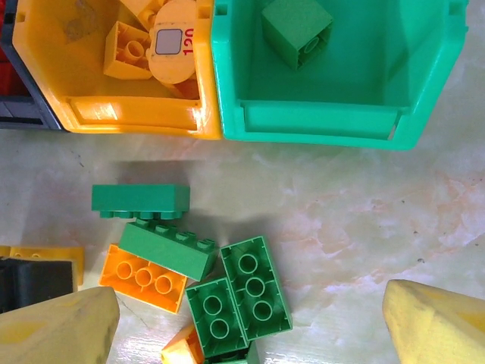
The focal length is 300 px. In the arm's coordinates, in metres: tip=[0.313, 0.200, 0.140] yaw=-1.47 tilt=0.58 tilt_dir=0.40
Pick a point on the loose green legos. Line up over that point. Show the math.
Loose green legos: pixel (258, 284)
Spot straight below the gripper: (282, 251)
Gap right in the picture ≈ -0.015 m
Gap up in the picture ≈ -0.021 m
Picture right, in the arm's axes = (cos(yaw), sin(yaw)) = (cos(-1.47), sin(-1.47)) = (0.101, -0.995)
Picture up, in the arm's axes = (-sin(yaw), cos(yaw)) = (0.995, 0.101)
Move = gap right × picture right + gap up × picture up = -0.015 × (0.101, -0.995) + (-0.021) × (0.995, 0.101) = (-0.022, 0.013) m
New position = tip + move = (0.313, 0.200) + (-0.022, 0.013) = (0.291, 0.213) m
Length of the move = √((-0.022)² + 0.013²) = 0.026 m
Lined up before the move (within 0.02 m)? 0.026 ≥ 0.02, so no
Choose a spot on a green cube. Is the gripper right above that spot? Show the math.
Green cube: pixel (297, 32)
Spot straight below the gripper: (282, 251)
Gap right in the picture ≈ 0.020 m
Gap up in the picture ≈ 0.145 m
Picture right, in the arm's axes = (cos(yaw), sin(yaw)) = (cos(-1.47), sin(-1.47)) = (0.101, -0.995)
Picture up, in the arm's axes = (-sin(yaw), cos(yaw)) = (0.995, 0.101)
Move = gap right × picture right + gap up × picture up = 0.020 × (0.101, -0.995) + 0.145 × (0.995, 0.101) = (0.146, -0.005) m
New position = tip + move = (0.313, 0.200) + (0.146, -0.005) = (0.459, 0.195) m
Length of the move = √(0.146² + (-0.005)²) = 0.146 m
Lined up (within 0.02 m)? 0.146 ≥ 0.02, so no
